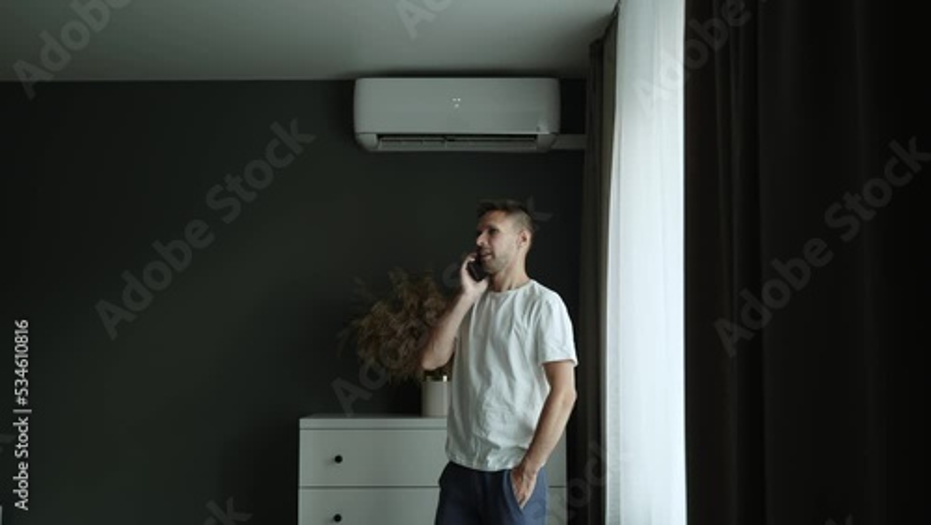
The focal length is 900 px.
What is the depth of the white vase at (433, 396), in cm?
389.5
